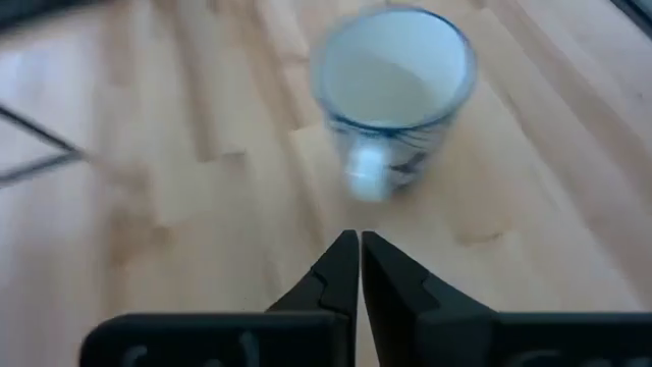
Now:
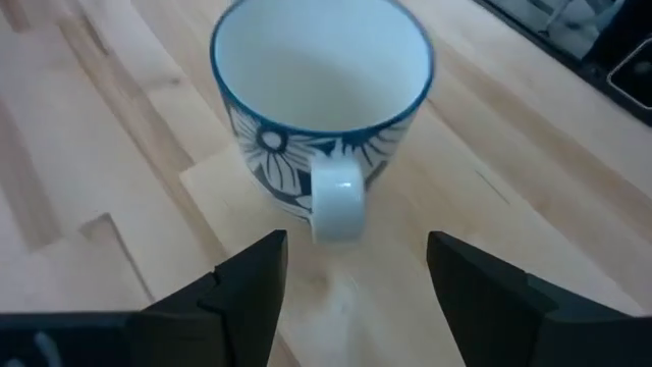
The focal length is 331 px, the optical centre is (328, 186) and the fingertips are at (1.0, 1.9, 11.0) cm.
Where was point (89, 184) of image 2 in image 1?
[237, 125]
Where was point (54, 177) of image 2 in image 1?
[218, 116]
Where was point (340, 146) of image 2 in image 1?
[379, 137]
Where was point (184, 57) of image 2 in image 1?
[314, 43]
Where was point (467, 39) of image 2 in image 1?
[582, 45]
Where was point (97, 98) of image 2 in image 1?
[249, 68]
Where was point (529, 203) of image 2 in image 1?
[578, 214]
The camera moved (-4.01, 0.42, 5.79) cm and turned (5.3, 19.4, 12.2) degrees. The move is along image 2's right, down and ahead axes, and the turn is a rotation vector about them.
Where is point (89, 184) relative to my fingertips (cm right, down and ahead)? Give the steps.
In image 1: (237, 125)
Lens distortion: small
Corrected for the turn = (237, 125) rotated by (-5.3, -19.4, -12.2) degrees = (91, 186)
Disparity in x = 91 - 89 = 2 px, too small to triangulate
Estimated depth ≈ 20.3 cm
Right of the camera ≈ -14.9 cm
Down from the camera ≈ -0.2 cm
From the fingertips = (right, down, depth) - fingertips = (-14.9, -0.2, 20.3) - (1.0, 1.9, 11.0) = (-15.9, -2.1, 9.3) cm
Would the fingertips close on that exact spot? no
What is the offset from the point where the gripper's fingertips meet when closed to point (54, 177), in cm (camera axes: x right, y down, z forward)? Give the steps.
In image 1: (218, 116)
Lens distortion: small
Corrected for the turn = (218, 116) rotated by (-5.3, -19.4, -12.2) degrees = (62, 179)
Disparity in x = 62 - 54 = 8 px, too small to triangulate
Estimated depth ≈ 20.3 cm
Right of the camera ≈ -17.1 cm
Down from the camera ≈ -0.5 cm
From the fingertips = (right, down, depth) - fingertips = (-17.1, -0.5, 20.3) - (1.0, 1.9, 11.0) = (-18.1, -2.4, 9.3) cm
Would the fingertips close on that exact spot? no
